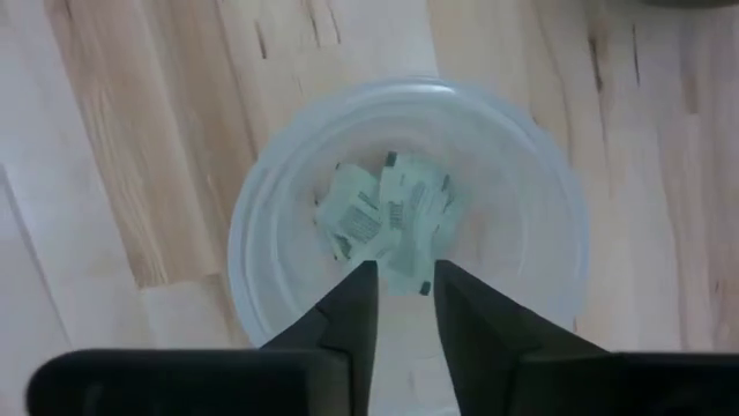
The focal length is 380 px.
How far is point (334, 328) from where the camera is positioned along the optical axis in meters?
0.066

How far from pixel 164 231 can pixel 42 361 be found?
9.9 cm

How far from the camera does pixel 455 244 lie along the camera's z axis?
199 millimetres

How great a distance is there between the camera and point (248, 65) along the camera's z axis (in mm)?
181

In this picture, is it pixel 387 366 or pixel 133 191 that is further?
pixel 387 366

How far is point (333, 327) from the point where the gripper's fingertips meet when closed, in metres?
0.047

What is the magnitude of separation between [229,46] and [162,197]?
0.082 m

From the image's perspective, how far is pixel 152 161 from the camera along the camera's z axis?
0.186 metres

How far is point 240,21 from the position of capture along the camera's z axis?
0.178 m

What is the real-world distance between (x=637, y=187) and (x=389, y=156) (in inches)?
5.45

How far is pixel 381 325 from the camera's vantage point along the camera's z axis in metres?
0.205

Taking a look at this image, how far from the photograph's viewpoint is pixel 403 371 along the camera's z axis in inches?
8.26

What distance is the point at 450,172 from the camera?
191 mm

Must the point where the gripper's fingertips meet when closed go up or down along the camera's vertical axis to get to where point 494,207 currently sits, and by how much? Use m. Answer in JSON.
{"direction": "up", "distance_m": 0.021}

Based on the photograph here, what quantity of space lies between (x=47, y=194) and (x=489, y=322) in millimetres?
220

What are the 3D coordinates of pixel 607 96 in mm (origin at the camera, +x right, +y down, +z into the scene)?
(121, -59, 191)

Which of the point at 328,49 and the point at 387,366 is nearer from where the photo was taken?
the point at 328,49

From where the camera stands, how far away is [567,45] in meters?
0.186

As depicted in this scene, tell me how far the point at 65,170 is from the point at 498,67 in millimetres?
221

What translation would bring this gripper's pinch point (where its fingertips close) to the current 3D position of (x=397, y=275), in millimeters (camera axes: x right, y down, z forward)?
(2, 11, 64)

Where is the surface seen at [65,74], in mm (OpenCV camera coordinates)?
(-146, -65, 178)

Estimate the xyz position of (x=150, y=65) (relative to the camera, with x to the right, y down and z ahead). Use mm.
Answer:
(-106, -70, 179)

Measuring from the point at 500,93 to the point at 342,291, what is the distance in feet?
0.489

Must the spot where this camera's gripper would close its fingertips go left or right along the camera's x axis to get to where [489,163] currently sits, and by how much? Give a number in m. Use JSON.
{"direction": "right", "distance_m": 0.050}
